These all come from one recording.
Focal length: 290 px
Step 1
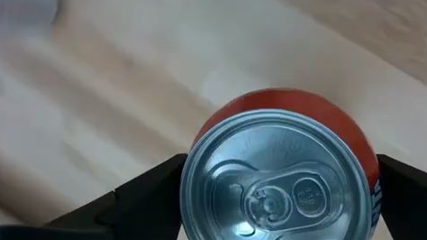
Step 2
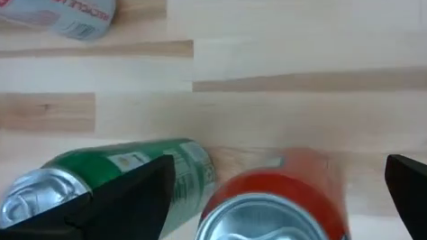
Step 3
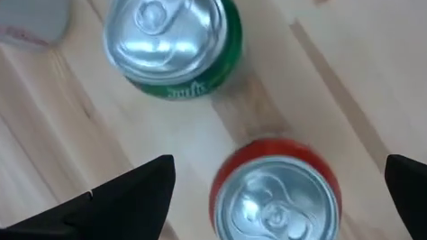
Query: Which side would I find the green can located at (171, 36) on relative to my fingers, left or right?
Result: left
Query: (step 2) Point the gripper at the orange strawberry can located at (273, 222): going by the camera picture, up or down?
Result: down
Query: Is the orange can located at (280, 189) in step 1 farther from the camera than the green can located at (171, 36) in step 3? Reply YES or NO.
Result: NO.
